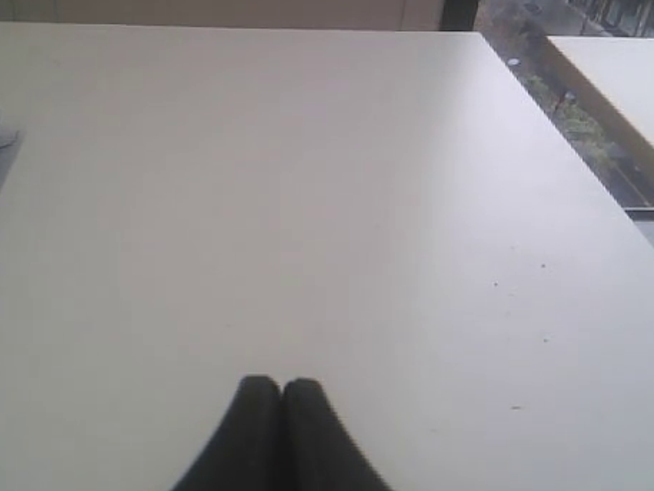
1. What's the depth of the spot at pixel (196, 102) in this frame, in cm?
The camera is 56.2 centimeters from the spot at pixel (196, 102).
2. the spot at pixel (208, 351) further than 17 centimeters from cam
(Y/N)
Y
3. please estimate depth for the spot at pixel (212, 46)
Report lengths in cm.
That's 65.9 centimeters.
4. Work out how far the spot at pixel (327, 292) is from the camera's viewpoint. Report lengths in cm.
Maybe 38.5 centimeters.
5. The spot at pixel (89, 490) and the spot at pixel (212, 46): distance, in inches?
Roughly 18.8 inches in a straight line.
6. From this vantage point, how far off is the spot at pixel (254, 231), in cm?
The depth is 42.5 centimeters.
